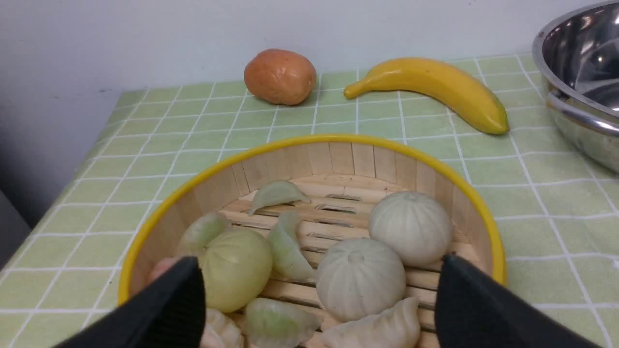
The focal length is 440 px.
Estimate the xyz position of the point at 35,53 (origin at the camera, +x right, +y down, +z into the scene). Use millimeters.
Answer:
(-329, -150, 520)

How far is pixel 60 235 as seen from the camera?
0.34 m

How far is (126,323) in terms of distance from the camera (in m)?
0.08

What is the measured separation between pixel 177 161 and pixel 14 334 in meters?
0.19

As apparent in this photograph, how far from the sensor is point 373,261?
0.769 ft

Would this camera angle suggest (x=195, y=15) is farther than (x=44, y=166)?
No

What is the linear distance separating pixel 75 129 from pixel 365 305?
51.9 cm

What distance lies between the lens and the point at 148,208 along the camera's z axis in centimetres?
35.7

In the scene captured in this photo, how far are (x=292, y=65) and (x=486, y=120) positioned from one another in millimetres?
195

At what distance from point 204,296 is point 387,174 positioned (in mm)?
219

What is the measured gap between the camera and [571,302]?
0.25 metres

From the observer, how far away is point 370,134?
0.41m

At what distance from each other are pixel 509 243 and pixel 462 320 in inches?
8.13

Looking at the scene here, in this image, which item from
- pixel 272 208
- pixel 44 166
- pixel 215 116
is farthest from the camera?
pixel 44 166

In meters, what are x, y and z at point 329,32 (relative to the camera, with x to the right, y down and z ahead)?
(0.020, -0.168, 0.499)

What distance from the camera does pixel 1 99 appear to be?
56.1cm

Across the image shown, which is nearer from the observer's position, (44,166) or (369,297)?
(369,297)

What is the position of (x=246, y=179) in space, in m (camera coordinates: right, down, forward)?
(-0.047, 0.000, 0.318)

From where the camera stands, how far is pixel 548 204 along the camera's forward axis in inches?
12.17

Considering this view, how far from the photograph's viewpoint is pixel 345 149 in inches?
12.51

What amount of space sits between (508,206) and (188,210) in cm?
22.4

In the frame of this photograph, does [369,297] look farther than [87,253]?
No

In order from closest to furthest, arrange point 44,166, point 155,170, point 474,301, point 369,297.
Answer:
1. point 474,301
2. point 369,297
3. point 155,170
4. point 44,166
